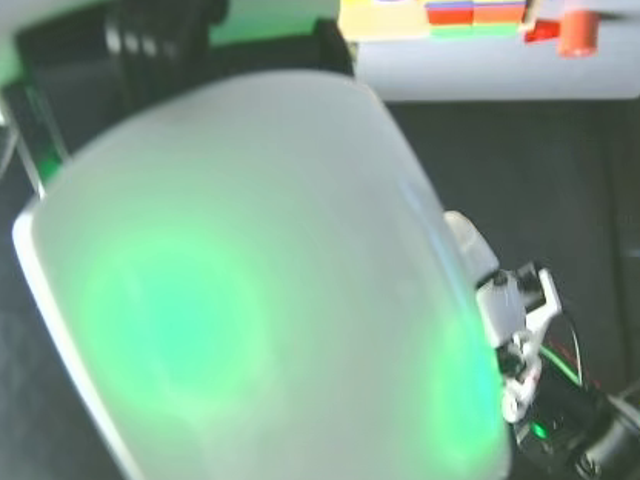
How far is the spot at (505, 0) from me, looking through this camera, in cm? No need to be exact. 29 centimetres
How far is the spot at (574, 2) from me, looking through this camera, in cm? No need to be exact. 39 centimetres
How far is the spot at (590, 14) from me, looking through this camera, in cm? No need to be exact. 40 centimetres
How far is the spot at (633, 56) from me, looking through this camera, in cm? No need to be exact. 51 centimetres
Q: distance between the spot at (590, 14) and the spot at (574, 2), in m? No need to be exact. 0.03 metres
